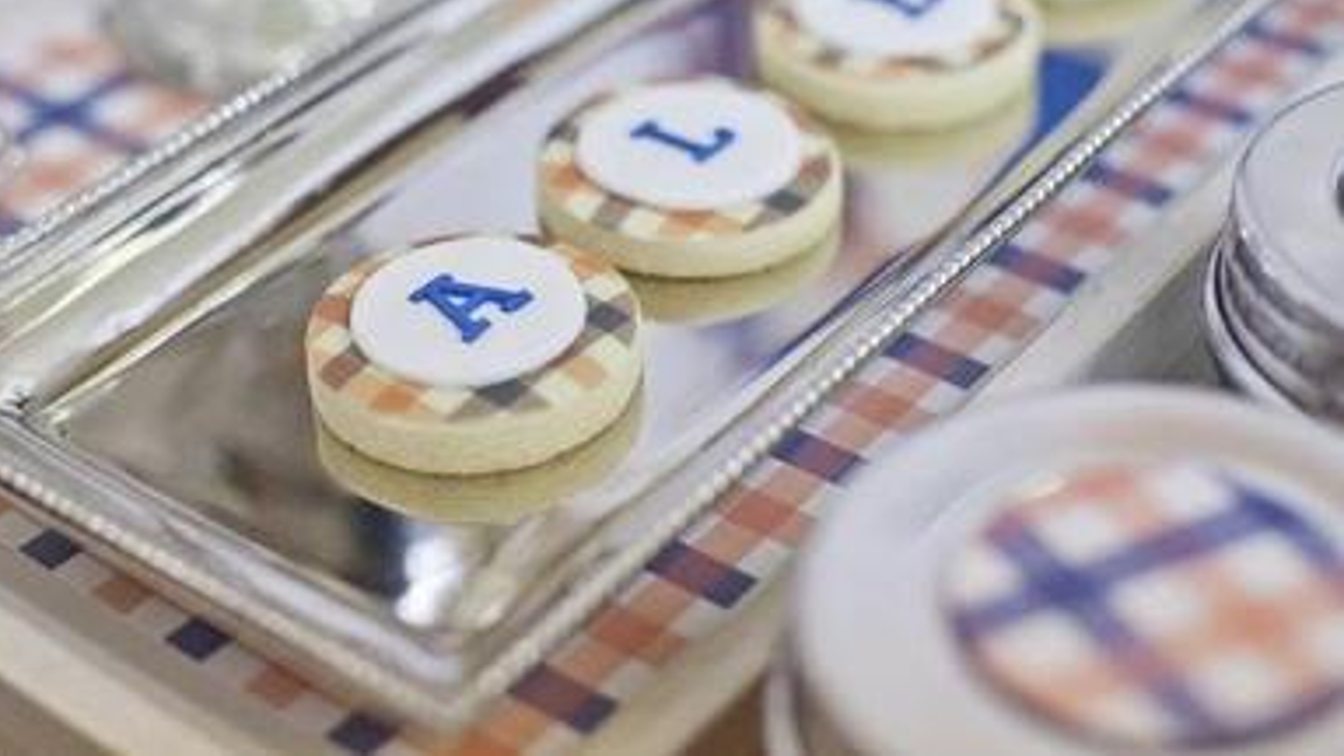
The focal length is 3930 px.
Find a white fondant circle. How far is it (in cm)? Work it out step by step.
Position in the image: (439, 334)
Endpoints: (351, 327), (586, 302)
Size in pixels = sqrt((586 - 351)^2 + (327 - 302)^2) = 236 px
Real size: about 3.9 cm
Depth = focal length * real size / size in pixels = 3930 * 3.9 / 236 = 64.9 cm
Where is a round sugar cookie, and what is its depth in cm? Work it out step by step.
Position in the image: (474, 355)
Endpoints: (309, 369), (638, 337)
Size in pixels = sqrt((638 - 309)^2 + (369 - 337)^2) = 331 px
Real size: about 5.5 cm
Depth = focal length * real size / size in pixels = 3930 * 5.5 / 331 = 65.3 cm
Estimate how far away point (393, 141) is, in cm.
73.2
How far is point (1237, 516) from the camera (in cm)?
55.6
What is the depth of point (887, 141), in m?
0.733
